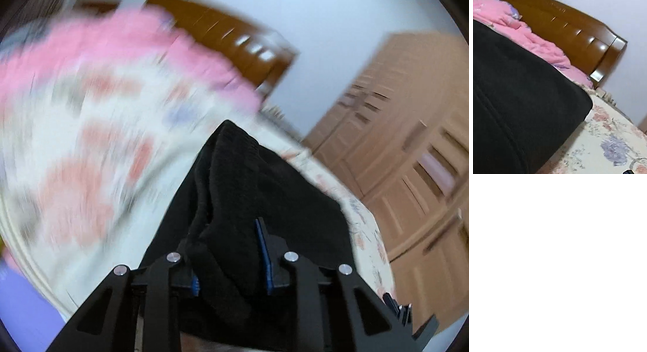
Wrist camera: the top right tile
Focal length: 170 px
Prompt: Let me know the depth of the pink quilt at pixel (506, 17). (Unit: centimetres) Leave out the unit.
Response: 143.7

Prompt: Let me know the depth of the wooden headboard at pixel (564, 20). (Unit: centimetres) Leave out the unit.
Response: 188.4

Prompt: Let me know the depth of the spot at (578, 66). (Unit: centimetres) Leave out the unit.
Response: 177.3

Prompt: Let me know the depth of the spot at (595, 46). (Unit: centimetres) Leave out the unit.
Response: 176.3

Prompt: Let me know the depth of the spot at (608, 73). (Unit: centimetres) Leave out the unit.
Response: 187.1

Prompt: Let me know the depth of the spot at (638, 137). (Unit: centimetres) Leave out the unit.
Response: 45.1

